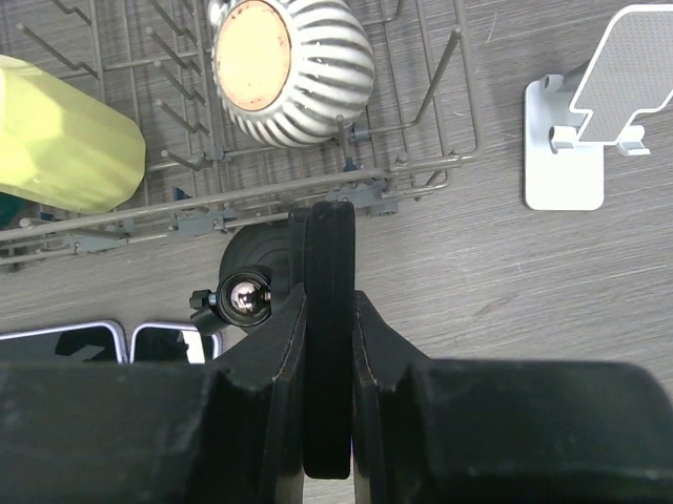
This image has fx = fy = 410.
what depth is pixel x=603, y=207 at
A rough figure will do. Write numbers in words.
fourteen inches
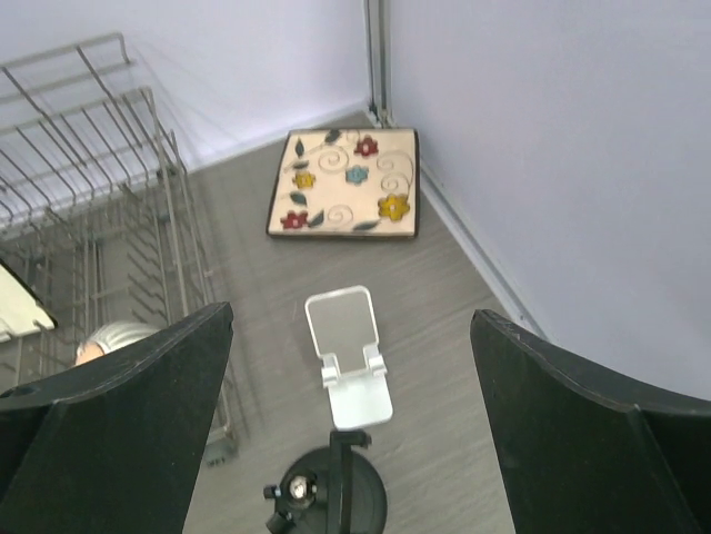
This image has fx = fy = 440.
what depth is pixel x=327, y=147 at
A rough figure will do. Write numbers in words.
twenty-seven inches
